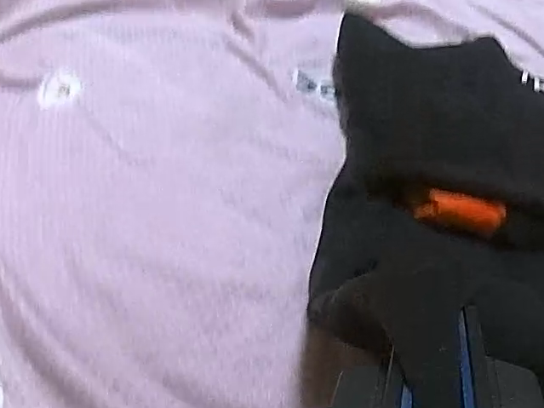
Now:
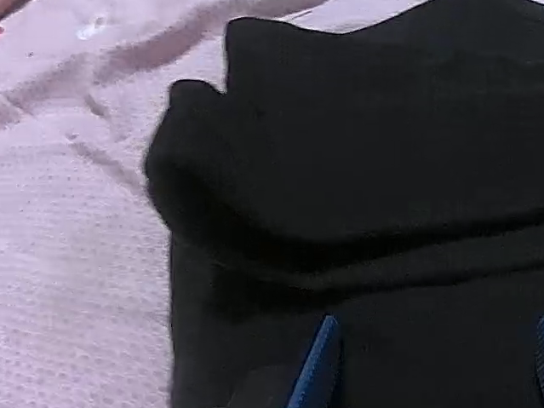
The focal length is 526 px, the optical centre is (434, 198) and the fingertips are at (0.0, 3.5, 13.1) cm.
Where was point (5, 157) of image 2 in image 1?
[163, 31]
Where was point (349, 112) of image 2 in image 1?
[414, 89]
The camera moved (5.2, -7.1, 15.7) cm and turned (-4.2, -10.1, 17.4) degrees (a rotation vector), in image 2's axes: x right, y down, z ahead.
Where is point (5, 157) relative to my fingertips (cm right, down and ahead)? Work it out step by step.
Match in image 1: (163, 31)
Lens distortion: too large to triangulate
Estimated depth ≈ 20.3 cm
Right of the camera ≈ -22.1 cm
Down from the camera ≈ -2.1 cm
Offset = (right, down, depth) - fingertips = (-22.1, -2.1, 20.3) - (0.0, 3.5, 13.1) = (-22.1, -5.6, 7.2) cm
Would the fingertips close on that exact spot? no
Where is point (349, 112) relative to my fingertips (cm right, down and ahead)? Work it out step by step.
Match in image 1: (414, 89)
Lens distortion: small
With the camera's turn undone = (414, 89) rotated by (4.2, 10.1, -17.4) degrees = (468, 45)
Shift in x = 468 - 349 = 119 px
Pixels from centre = 468 - 434 = 34 px
Depth = (focal length × move right - pixels from centre × move ahead) / shift = (526 × 5.2 - 34 × 15.7) / 119 = (2735.2 - 533.8) / 119 = 2201.4 / 119 = 18.5 cm
Right of the camera = (x - centre x) × depth / focal length = (349 - 434) × 18.5 / 526 = -3.0 cm
Down from the camera = (y - centre y) × depth / focal length = (112 - 198) × 18.5 / 526 = -3.0 cm
Offset = (right, down, depth) - fingertips = (-3.0, -3.0, 18.5) - (0.0, 3.5, 13.1) = (-3.0, -6.5, 5.4) cm
Would the fingertips close on that exact spot? no
